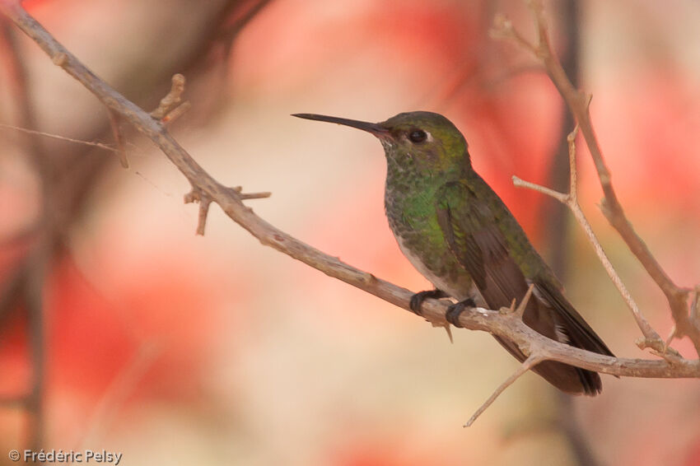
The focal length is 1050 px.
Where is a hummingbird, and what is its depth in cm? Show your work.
Position in the image: (471, 239)
Edge pixels: (313, 114), (595, 393)
Size in the image = √((595 - 313)² + (393 - 114)²) = 397 px
Actual size ≈ 9.5 cm
Distance = focal length · actual size / size in the image = 1050 · 9.5 / 397 = 25.1 cm
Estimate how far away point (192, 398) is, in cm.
29.8
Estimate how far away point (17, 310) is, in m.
0.296
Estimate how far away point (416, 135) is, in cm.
25.4
